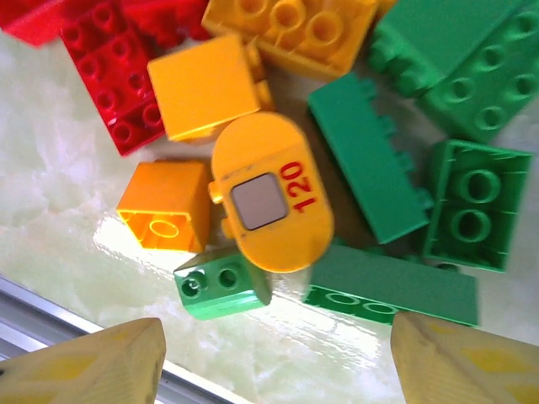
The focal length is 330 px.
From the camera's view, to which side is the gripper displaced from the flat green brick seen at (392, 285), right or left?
left
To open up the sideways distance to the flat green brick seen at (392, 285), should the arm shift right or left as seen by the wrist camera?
left
